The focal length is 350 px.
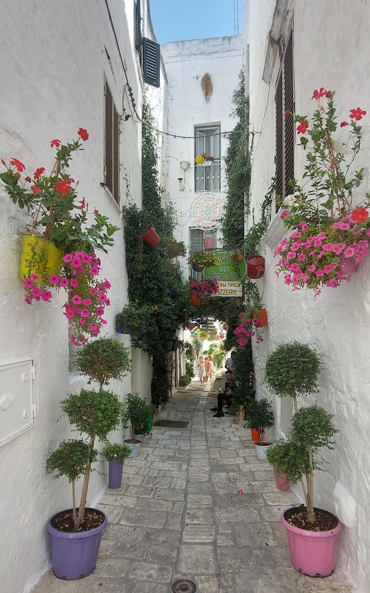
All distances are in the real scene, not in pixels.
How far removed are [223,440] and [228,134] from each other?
9334 mm

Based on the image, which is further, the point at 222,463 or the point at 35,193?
the point at 222,463

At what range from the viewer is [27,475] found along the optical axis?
8.58 ft

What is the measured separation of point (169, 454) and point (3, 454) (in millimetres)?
4260

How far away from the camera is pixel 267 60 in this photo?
5699 millimetres

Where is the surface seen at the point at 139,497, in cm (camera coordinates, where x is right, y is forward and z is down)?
(-58, 441, 255)

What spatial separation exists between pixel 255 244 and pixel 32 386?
5861 mm

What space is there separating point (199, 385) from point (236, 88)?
44.5 feet

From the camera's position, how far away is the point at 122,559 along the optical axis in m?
3.16

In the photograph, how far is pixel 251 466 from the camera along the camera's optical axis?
214 inches

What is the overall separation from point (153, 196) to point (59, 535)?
301 inches

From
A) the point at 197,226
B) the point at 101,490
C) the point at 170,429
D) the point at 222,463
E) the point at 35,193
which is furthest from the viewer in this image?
the point at 197,226

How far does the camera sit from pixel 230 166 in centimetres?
1101

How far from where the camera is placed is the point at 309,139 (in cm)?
375

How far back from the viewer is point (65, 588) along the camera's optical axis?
107 inches

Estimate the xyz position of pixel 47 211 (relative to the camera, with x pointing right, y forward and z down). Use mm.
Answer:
(-1027, 2592, -635)

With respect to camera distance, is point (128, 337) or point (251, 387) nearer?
point (128, 337)

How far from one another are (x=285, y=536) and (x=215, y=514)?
845mm

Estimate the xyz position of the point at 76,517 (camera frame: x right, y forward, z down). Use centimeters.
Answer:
(-95, 303, 192)

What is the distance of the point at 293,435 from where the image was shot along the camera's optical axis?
3018mm

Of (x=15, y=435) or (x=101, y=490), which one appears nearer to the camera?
(x=15, y=435)

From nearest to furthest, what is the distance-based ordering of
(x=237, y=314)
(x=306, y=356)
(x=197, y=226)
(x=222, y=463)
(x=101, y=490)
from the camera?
(x=306, y=356) < (x=101, y=490) < (x=222, y=463) < (x=237, y=314) < (x=197, y=226)

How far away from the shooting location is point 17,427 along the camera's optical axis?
8.04 ft
